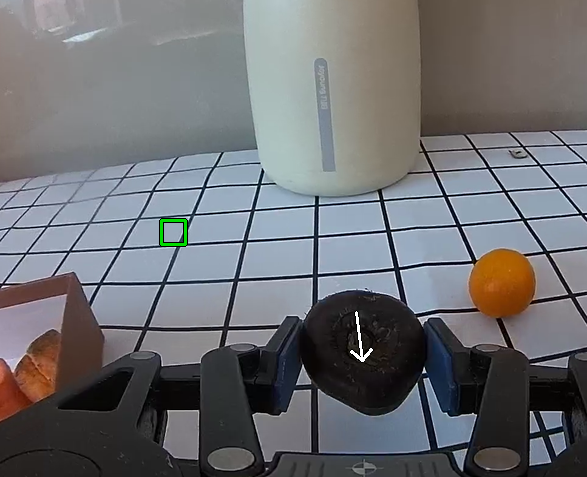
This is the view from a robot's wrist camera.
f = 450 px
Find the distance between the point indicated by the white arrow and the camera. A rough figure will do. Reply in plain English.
About 5 in.
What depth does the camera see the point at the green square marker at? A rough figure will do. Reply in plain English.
It's 13 in away.
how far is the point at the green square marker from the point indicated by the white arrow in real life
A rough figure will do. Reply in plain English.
Looks like 9 in.
